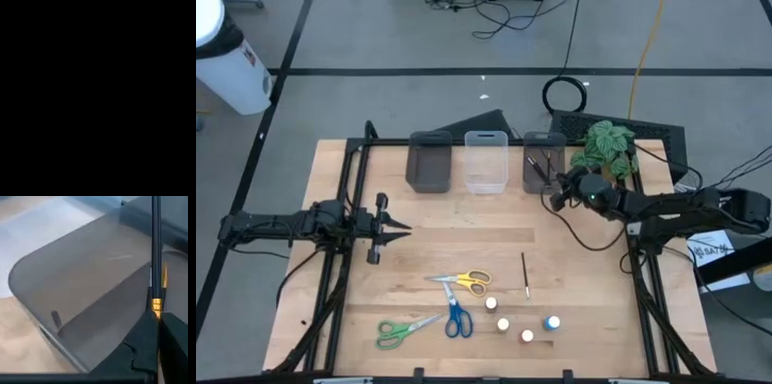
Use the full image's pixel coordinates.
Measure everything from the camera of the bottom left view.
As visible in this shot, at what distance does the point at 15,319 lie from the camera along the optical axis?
0.248 metres

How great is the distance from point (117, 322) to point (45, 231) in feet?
0.358

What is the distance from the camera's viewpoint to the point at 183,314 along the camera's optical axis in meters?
0.200

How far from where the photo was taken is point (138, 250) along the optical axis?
29.4 cm

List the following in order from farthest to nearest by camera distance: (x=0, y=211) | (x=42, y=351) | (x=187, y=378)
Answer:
(x=0, y=211) > (x=42, y=351) > (x=187, y=378)

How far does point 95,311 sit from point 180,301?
7.8 centimetres

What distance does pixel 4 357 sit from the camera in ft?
0.731

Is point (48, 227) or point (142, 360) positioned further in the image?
point (48, 227)

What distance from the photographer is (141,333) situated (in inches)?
3.24

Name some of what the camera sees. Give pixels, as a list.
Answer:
- thin brush (156, 224)

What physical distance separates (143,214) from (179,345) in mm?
255

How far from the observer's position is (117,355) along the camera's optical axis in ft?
0.220

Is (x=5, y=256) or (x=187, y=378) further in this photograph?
(x=5, y=256)

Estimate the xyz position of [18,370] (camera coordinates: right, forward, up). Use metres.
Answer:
(-0.059, 0.215, -0.064)

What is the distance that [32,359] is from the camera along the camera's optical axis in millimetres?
220

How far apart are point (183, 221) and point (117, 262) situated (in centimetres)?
8.5

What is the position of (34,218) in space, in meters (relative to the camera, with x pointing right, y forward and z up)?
(-0.051, 0.226, 0.063)

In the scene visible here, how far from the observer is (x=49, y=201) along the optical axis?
0.740 ft
